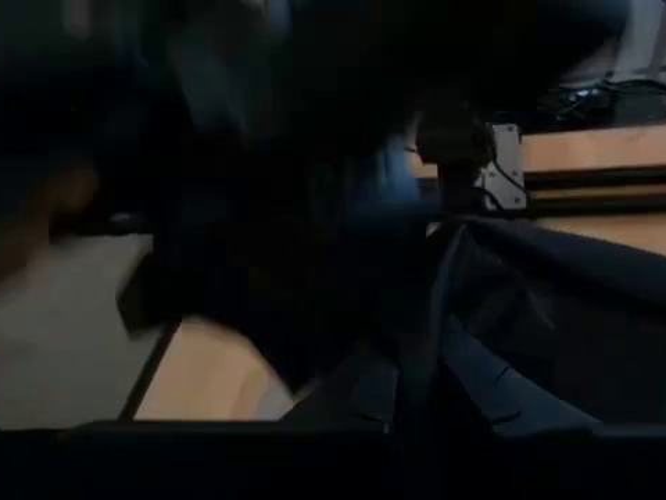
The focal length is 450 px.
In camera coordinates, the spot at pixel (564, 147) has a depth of 66.8 cm.
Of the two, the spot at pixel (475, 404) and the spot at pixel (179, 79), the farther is the spot at pixel (179, 79).
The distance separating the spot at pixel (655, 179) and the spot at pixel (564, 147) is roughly 14.0 cm.
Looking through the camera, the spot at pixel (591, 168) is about 60.8 cm away.
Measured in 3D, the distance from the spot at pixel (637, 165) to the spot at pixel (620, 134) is 9.0 cm.
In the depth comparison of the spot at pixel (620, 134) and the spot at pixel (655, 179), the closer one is the spot at pixel (655, 179).
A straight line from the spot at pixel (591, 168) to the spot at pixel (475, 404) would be 66.0 cm long.
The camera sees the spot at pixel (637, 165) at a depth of 59.4 cm.
